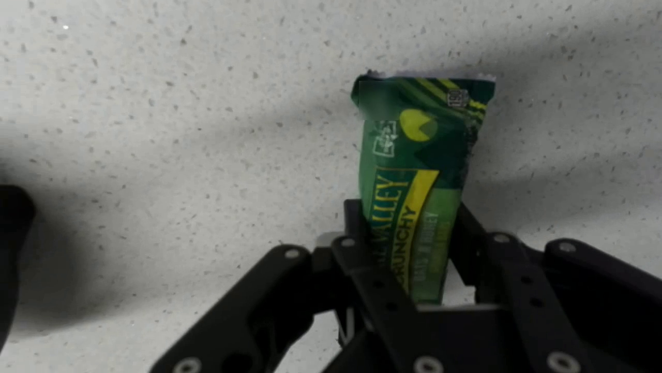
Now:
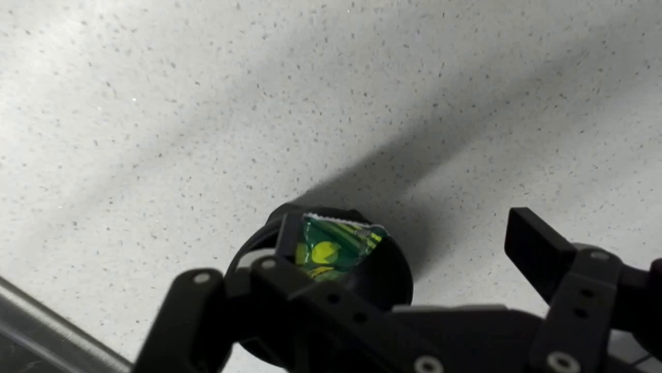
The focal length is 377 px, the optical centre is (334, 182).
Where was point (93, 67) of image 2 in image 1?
out of view
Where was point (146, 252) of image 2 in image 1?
out of view
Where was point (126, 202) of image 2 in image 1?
out of view
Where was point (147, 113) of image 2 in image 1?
out of view
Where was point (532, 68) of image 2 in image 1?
[323, 91]
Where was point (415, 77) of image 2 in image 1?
[143, 27]
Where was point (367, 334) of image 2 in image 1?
on the gripper
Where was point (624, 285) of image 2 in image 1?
on the gripper
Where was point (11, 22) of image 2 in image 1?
out of view
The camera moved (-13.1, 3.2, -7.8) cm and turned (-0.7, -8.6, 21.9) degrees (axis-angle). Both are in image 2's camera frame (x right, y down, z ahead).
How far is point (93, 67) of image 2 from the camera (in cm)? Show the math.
Same point in image 1: out of view, so can't triangulate
Depth by eye ≈ 22.7 cm
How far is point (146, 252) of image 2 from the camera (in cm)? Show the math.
Same point in image 1: out of view, so can't triangulate
Depth by eye ≈ 28.3 cm
